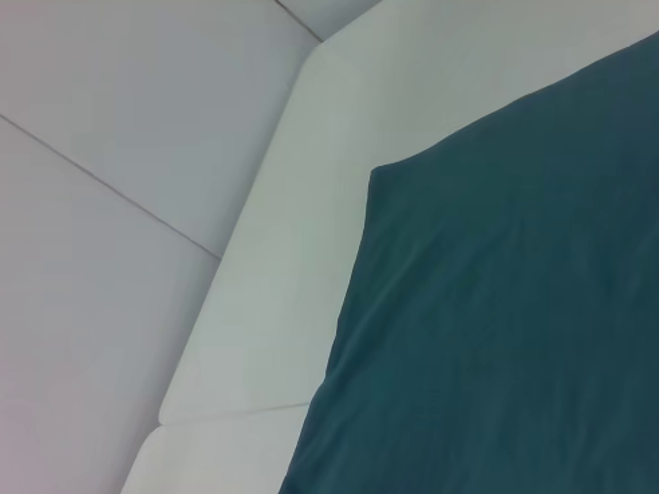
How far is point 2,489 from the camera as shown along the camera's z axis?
0.822m

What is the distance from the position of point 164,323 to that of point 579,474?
2.026 feet

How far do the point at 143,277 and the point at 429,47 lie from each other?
41.8 cm

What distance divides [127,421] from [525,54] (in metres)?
0.573

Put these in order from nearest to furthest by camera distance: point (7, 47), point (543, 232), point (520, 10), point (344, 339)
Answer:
point (543, 232)
point (344, 339)
point (520, 10)
point (7, 47)

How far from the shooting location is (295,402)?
2.278 ft

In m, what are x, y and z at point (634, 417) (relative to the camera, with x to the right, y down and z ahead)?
(0.161, 0.090, 0.431)

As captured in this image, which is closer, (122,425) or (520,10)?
(520,10)

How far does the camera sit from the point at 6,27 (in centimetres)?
88.9

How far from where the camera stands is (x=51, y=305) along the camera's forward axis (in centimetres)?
88.0

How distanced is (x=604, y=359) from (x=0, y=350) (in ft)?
2.037

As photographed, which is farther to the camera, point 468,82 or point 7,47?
point 7,47

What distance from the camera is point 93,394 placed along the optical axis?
0.893m

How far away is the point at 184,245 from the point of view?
3.262 feet

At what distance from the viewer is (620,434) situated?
43.1cm

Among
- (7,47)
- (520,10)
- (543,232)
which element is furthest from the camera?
(7,47)

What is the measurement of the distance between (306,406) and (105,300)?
1.119 feet

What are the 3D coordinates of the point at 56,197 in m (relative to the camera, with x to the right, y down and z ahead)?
(-0.300, -0.055, 0.903)

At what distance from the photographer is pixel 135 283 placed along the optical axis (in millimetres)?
947

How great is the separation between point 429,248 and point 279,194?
34.9 cm

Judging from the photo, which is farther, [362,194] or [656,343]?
[362,194]

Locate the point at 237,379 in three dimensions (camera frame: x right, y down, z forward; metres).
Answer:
(-0.090, 0.131, 0.800)

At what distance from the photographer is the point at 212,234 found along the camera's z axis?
1.022m
